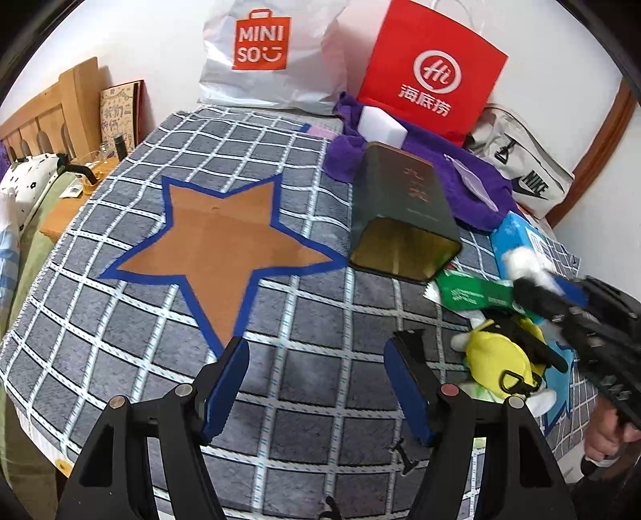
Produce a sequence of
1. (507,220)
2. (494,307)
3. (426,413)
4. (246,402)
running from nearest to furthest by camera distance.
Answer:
(426,413) → (246,402) → (494,307) → (507,220)

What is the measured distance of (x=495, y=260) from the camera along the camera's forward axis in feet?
0.868

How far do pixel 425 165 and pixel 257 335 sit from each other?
219mm

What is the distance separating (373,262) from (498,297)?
13.3 cm

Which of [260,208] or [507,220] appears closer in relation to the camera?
[260,208]

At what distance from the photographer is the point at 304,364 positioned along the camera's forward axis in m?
0.151

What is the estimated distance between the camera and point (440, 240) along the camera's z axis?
161 millimetres

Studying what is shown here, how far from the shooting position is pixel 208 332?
147mm

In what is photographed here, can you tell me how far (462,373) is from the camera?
6.68 inches

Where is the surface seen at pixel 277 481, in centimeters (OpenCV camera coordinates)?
(-2.3, 12.0, 10.6)

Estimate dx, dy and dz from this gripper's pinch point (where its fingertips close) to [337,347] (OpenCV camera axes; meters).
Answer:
(0.015, 0.012, 0.030)

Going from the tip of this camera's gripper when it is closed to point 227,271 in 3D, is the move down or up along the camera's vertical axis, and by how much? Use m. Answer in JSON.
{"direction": "up", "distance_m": 0.040}

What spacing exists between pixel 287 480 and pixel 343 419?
54 mm

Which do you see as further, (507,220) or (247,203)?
(507,220)

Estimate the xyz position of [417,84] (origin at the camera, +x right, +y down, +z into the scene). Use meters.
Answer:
(0.173, -0.333, 0.297)

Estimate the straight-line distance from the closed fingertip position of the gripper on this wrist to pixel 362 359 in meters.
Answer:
0.048

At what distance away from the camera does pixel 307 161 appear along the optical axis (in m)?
0.264

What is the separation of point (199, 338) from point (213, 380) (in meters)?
0.076

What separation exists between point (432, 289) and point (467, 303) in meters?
0.036

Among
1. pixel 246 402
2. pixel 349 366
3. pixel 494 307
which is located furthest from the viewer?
pixel 494 307

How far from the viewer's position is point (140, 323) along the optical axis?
5.31 inches

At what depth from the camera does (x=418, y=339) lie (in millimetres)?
176

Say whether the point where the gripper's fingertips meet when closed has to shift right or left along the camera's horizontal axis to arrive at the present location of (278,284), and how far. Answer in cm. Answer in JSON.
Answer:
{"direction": "left", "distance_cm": 2.7}

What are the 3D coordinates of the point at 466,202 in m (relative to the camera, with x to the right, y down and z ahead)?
(0.182, -0.092, 0.248)

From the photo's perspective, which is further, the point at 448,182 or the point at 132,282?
the point at 448,182

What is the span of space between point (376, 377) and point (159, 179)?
26.7 cm

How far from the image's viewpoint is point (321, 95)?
1.023ft
